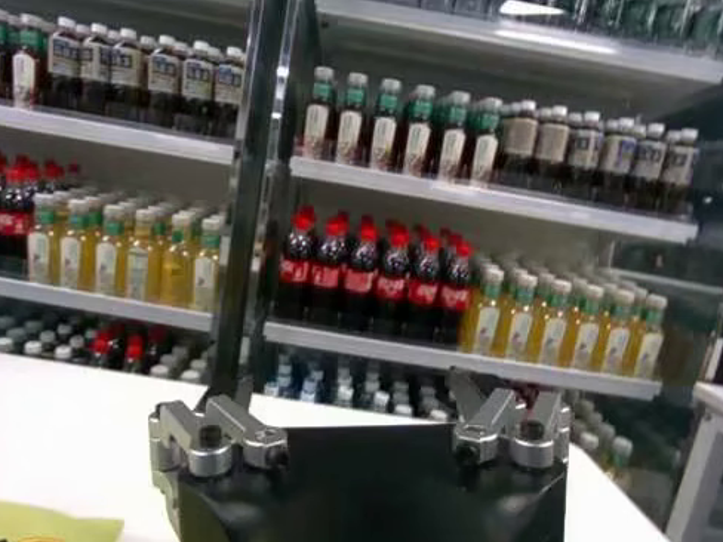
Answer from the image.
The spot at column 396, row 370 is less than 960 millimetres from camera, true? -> no
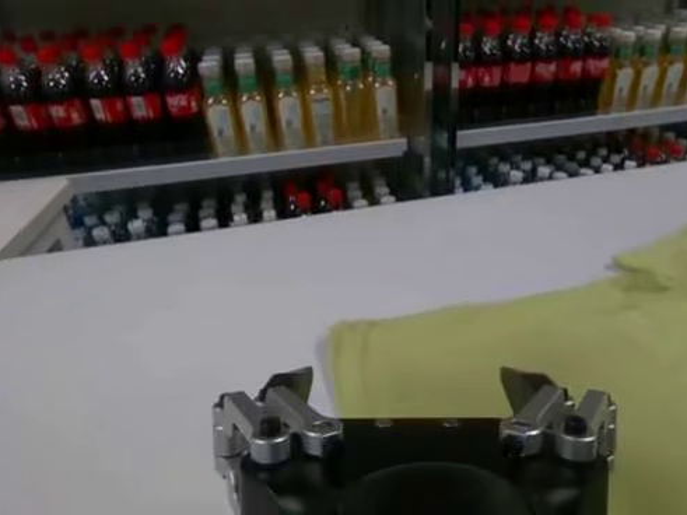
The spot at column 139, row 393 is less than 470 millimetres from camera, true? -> yes
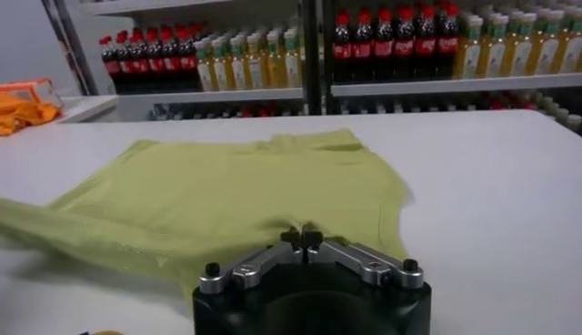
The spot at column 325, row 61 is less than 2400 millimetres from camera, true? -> yes
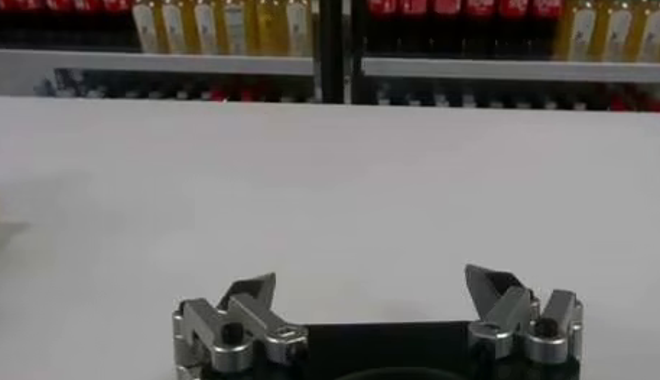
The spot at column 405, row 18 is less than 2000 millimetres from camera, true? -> yes
